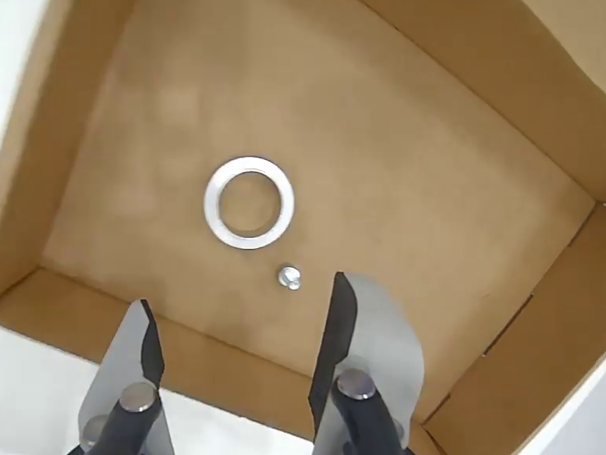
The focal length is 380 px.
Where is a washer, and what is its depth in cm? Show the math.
Pixel: (242, 165)
Endpoints: (248, 156), (248, 249)
Apparent span = 249 - 156 = 93 px
Physical span ≈ 5.3 cm
Depth = focal length × physical span / apparent span = 380 × 5.3 / 93 = 21.7 cm
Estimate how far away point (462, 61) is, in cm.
18.4
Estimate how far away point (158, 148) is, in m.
0.205
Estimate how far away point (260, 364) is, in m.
0.250
